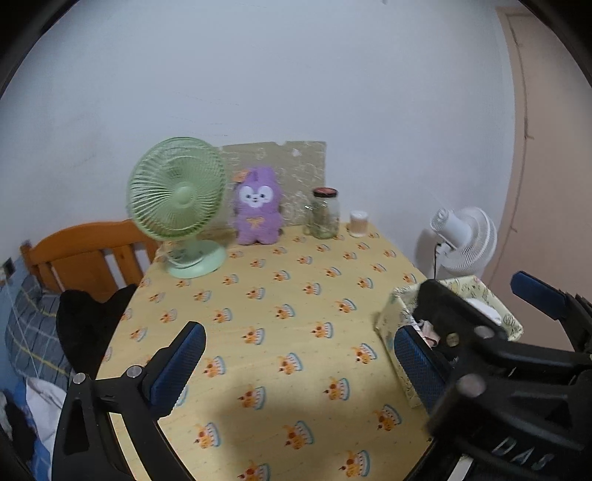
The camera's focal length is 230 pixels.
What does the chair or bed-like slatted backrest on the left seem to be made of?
Orange-brown wood

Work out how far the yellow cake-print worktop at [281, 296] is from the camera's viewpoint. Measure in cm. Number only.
45.3

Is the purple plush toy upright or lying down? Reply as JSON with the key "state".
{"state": "upright"}

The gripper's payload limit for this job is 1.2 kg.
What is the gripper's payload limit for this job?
The payload limit for this job is 1.2 kg.

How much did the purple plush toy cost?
The photo can't tell us what the purple plush toy cost.

